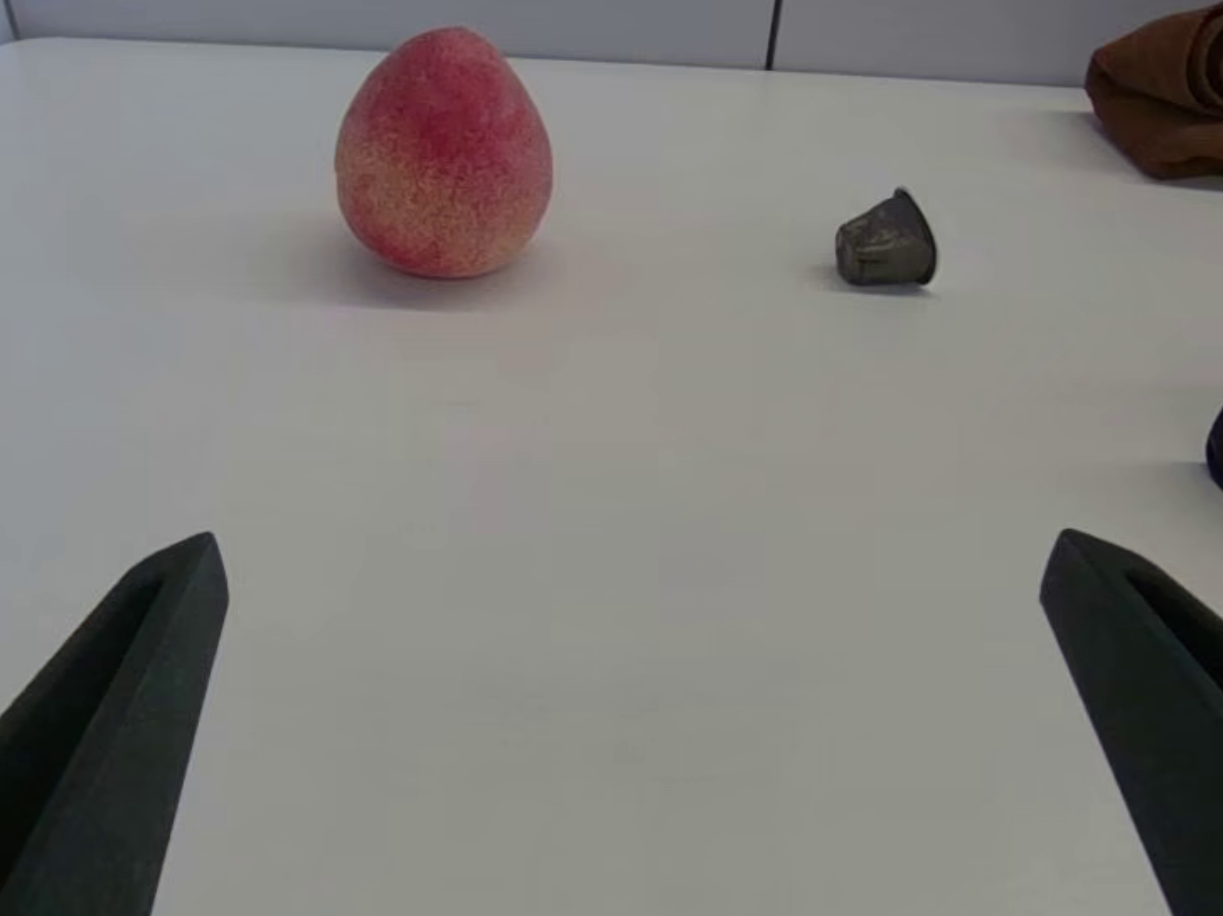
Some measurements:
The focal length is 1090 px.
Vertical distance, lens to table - 177 mm
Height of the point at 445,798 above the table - 0 mm
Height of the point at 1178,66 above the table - 43 mm
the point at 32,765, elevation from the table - 109 mm
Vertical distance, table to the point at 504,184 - 40 mm
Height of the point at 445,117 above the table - 60 mm
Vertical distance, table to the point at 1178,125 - 22 mm
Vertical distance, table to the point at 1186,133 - 21 mm
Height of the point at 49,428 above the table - 0 mm
